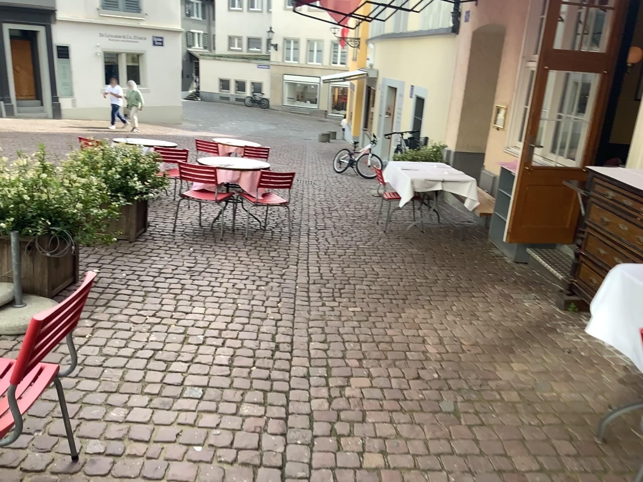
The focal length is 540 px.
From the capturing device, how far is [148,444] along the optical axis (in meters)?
2.13

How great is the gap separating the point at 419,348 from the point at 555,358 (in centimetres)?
79

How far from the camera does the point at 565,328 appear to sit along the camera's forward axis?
3.64 metres

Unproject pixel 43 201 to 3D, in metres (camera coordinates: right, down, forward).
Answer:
(-1.73, -0.26, 3.38)

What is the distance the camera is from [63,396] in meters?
1.99

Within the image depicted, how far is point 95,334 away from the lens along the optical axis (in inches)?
119

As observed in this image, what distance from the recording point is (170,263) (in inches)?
177

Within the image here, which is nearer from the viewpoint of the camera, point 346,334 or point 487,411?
point 487,411

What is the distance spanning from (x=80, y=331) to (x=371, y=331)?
1.74 m

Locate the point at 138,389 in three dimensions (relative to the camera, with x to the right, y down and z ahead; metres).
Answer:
(-0.84, 0.70, 2.52)

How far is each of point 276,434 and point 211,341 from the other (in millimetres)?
969

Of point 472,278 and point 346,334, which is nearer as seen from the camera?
point 346,334

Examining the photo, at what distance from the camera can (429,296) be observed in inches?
164

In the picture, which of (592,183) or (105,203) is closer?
(592,183)

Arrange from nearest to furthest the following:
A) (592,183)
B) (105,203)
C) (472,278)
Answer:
(592,183) → (105,203) → (472,278)

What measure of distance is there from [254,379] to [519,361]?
1533 mm

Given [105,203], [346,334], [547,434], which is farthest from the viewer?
[105,203]

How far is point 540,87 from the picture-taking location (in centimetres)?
461

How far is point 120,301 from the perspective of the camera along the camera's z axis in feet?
11.7

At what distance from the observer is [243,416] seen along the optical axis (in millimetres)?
2395

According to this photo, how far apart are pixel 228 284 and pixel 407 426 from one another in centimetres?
214

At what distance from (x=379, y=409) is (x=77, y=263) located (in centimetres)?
244

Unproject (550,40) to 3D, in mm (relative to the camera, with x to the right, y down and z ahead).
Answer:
(1959, -1685, 4484)
